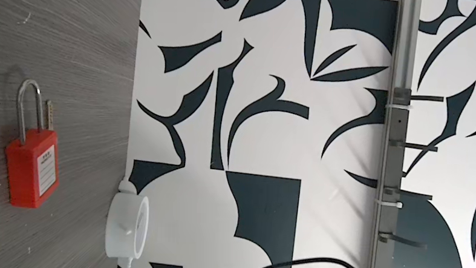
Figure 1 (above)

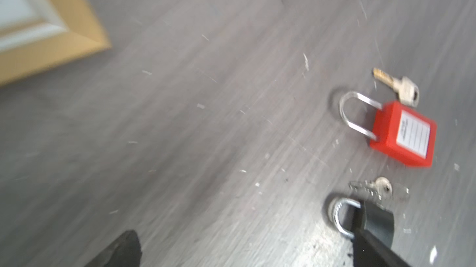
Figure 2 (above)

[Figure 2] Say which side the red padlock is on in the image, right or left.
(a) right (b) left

a

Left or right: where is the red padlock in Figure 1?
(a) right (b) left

b

